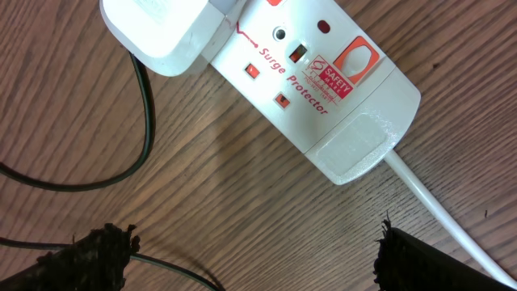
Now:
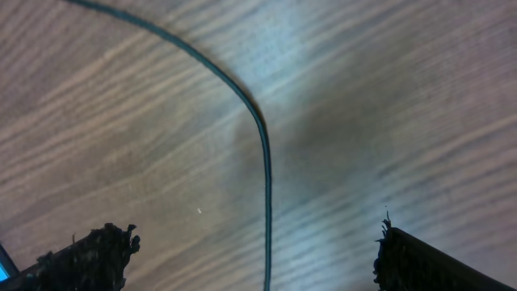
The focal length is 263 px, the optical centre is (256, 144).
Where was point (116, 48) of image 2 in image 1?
hidden
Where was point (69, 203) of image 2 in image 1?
out of view
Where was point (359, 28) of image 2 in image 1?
[268, 204]
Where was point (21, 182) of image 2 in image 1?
out of view
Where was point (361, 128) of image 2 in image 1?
[299, 274]
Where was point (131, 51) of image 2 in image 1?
hidden
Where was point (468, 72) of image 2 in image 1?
[370, 220]
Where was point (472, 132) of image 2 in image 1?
hidden
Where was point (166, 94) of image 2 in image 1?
[134, 274]
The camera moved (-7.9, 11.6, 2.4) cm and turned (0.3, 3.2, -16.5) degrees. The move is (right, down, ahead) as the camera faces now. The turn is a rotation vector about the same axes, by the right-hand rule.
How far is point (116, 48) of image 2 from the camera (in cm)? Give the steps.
Same point in image 1: hidden, so can't triangulate
Depth by eye ≈ 19.4 cm
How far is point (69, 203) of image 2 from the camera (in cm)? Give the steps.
Same point in image 1: out of view, so can't triangulate
Depth by eye ≈ 23.8 cm
